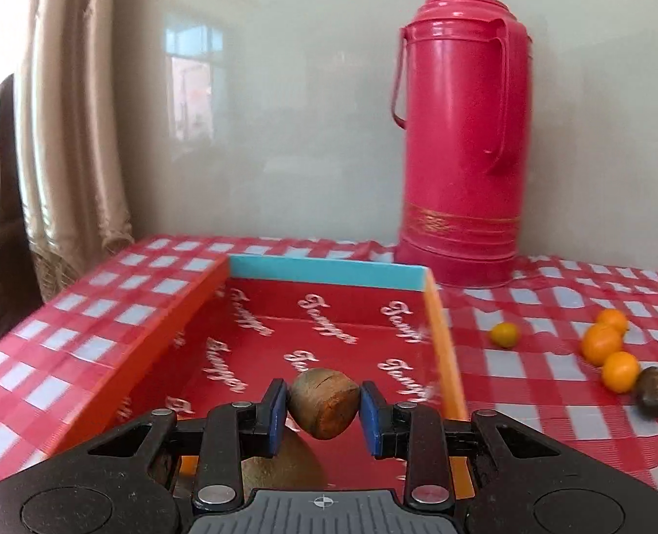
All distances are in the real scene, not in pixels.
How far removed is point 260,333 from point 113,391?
0.484 feet

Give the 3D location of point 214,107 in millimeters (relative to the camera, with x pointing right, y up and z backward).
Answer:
(-176, 252, -509)

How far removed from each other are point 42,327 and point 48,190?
280mm

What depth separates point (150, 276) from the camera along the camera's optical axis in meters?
0.402

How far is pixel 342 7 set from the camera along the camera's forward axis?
16.58 inches

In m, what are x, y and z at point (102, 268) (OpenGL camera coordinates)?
(-0.307, 0.004, -0.428)

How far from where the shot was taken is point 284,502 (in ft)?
0.182

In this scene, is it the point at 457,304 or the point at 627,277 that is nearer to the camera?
the point at 457,304

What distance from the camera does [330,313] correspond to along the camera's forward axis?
303 millimetres

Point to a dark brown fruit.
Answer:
(654, 390)

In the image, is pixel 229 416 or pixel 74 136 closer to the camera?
pixel 229 416

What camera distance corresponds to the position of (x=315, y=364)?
254 millimetres

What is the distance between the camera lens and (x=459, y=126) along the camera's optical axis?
32.2 cm

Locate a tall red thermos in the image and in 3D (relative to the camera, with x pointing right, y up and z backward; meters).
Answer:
[463, 131], at (0.130, 0.134, -0.321)

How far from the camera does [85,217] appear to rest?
514mm

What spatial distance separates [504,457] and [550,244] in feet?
1.693

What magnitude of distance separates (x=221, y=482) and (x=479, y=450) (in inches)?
2.47

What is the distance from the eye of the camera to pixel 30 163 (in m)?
0.427

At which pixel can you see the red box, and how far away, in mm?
[149,340], 189 mm

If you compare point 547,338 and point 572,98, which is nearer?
point 547,338
